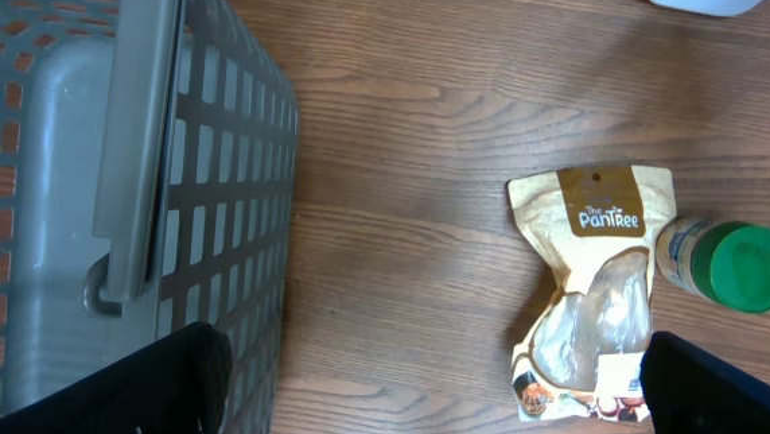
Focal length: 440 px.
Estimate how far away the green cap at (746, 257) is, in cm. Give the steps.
Physical span ≈ 6.3 cm
Edge pixels: (737, 309), (753, 225)
Span in the image = √((753 − 737)² + (309 − 225)²) = 86 px
Distance from the camera = focal length × physical span / span in the image = 440 × 6.3 / 86 = 32.2 cm
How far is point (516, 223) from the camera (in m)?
0.386
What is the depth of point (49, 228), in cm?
39.3
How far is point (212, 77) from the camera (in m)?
0.193
